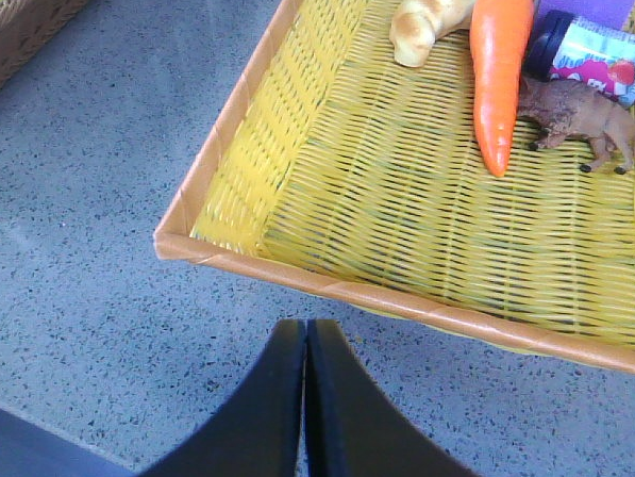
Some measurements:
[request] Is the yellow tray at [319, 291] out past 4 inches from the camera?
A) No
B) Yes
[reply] B
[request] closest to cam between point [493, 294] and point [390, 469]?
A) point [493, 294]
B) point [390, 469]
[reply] B
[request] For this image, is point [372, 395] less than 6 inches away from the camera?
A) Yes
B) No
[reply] A
